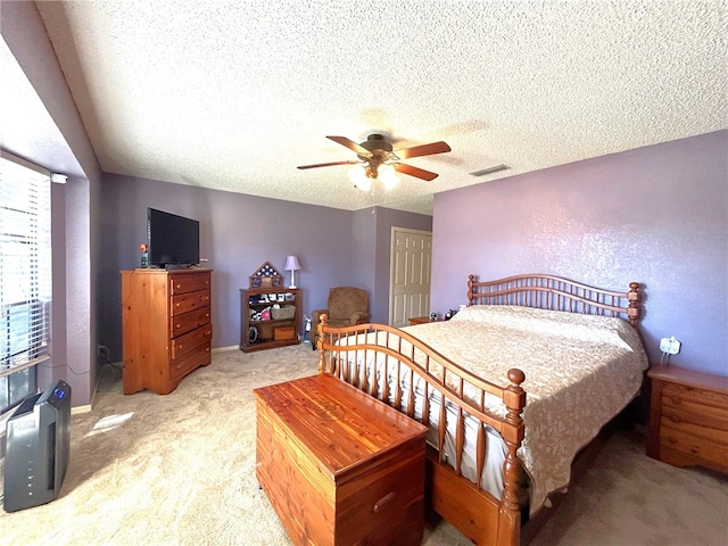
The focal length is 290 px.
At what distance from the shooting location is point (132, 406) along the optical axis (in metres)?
2.69

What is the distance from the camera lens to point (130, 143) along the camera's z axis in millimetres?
2586

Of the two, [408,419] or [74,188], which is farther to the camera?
[74,188]

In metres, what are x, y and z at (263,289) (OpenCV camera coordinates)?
(-1.55, 0.25, 4.44)

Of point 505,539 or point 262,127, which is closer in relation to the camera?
point 505,539

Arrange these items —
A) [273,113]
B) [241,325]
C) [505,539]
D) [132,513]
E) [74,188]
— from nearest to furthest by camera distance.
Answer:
[505,539], [132,513], [273,113], [74,188], [241,325]

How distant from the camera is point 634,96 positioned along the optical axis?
5.77 ft

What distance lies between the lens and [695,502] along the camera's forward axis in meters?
1.72

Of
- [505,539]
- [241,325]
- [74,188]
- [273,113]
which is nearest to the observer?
[505,539]

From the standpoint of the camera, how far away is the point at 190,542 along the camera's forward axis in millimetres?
1405

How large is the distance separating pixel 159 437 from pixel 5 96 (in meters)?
2.26

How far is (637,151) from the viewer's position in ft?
8.50

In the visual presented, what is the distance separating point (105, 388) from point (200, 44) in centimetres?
344

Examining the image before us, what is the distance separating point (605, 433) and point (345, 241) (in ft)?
14.6

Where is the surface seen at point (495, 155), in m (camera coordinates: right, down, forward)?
(1.27, -1.14, 2.78)

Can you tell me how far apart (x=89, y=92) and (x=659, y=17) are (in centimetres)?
299

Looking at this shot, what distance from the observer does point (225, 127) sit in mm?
2271

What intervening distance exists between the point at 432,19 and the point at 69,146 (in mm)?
2302

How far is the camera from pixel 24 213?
2160 millimetres

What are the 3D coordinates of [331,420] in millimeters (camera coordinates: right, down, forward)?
(-165, 750, 1468)

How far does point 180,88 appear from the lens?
1.75m

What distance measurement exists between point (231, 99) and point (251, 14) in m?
0.75
